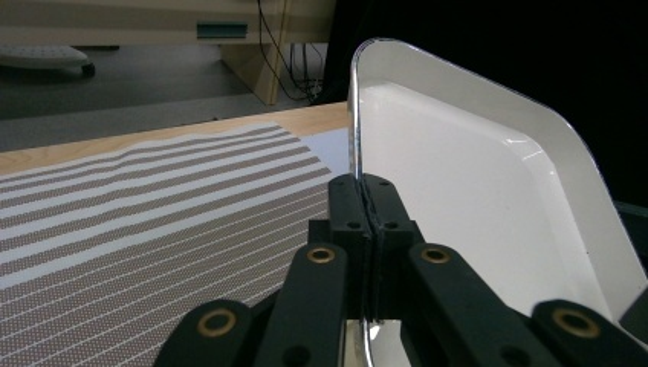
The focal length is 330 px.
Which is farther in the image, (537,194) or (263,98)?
(263,98)

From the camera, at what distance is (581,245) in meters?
0.191

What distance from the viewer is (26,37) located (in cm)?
101.0

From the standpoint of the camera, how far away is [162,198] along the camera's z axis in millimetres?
317

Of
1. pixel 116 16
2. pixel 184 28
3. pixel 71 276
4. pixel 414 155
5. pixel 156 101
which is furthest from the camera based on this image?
pixel 156 101

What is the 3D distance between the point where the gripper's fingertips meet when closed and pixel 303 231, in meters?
0.219

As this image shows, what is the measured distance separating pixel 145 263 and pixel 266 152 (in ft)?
0.627

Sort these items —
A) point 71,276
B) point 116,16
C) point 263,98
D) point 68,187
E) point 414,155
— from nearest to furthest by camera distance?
point 414,155, point 71,276, point 68,187, point 116,16, point 263,98

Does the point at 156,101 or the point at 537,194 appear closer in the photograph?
the point at 537,194

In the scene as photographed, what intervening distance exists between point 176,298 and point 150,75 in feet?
5.612

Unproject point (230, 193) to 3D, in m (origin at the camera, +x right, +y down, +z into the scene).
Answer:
(-0.098, 0.010, 0.343)

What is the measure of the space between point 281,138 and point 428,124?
0.888 feet

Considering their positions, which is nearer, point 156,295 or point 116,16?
point 156,295

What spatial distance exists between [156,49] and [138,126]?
77.4cm

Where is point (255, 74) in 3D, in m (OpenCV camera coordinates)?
(-0.354, -0.560, 1.696)

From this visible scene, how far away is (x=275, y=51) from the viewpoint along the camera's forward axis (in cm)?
154.0

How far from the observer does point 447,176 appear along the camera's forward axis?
0.185 m

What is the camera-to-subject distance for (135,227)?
286 mm

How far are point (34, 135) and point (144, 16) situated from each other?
0.574m

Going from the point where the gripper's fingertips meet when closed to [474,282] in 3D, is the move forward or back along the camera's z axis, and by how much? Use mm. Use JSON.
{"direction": "back", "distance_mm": 51}

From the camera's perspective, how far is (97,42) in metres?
1.121

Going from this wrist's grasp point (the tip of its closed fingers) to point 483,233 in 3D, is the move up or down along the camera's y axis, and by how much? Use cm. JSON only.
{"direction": "down", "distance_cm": 1.9}

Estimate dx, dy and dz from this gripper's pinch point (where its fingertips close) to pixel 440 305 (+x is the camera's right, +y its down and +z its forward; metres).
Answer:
(0.010, 0.014, -0.056)

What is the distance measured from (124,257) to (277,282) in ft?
0.403

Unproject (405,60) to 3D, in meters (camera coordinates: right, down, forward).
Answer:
(0.046, -0.071, 0.191)

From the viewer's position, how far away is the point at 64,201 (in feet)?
0.945

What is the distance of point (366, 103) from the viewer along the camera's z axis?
18.6cm
